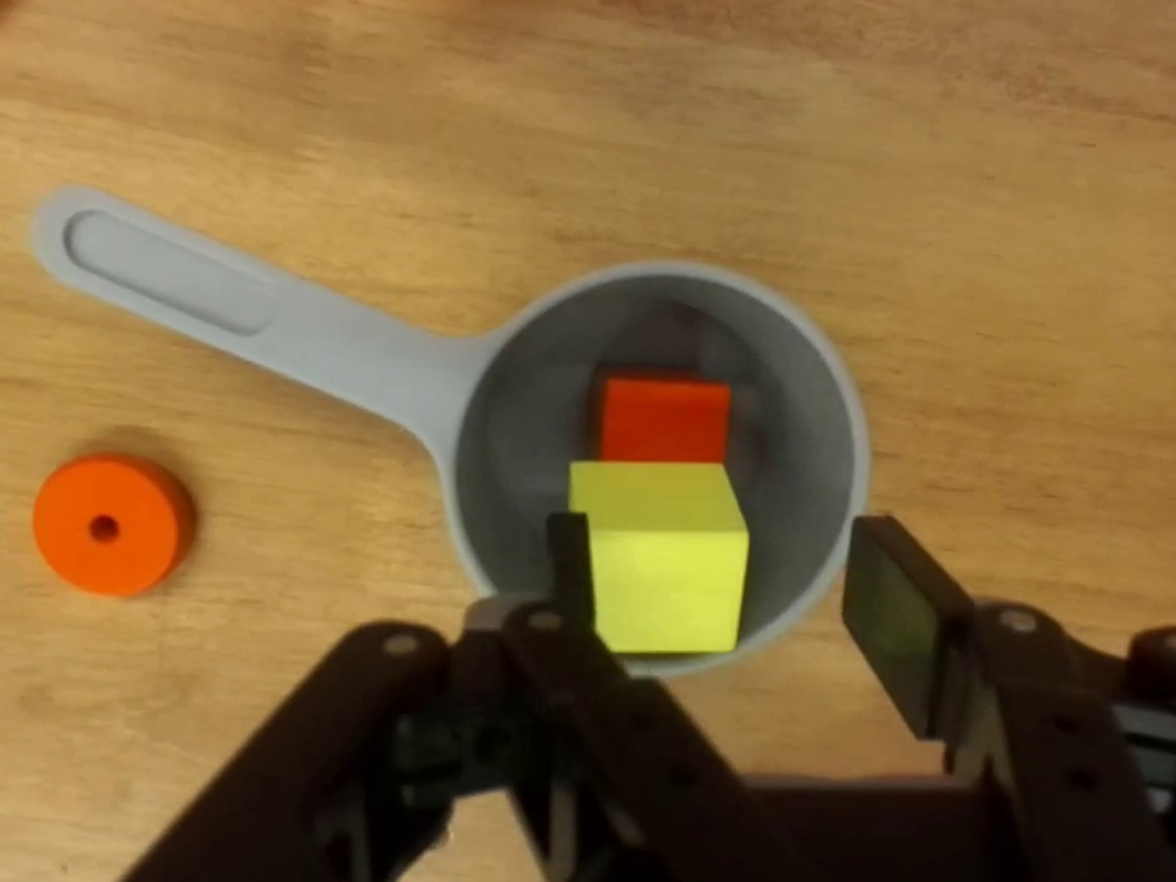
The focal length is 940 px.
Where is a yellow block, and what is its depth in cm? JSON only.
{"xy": [670, 589], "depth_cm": 18.7}
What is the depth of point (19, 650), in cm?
24.9
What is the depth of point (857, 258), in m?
0.239
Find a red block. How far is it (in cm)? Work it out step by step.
Location: (663, 421)
Endpoints: (601, 413), (729, 425)
Apparent span = sqrt((729 - 601)^2 + (425 - 413)^2) = 129 px
Actual span ≈ 2.9 cm
Distance = focal length * actual span / apparent span = 940 * 2.9 / 129 = 21.1 cm
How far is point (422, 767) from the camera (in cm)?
11.5
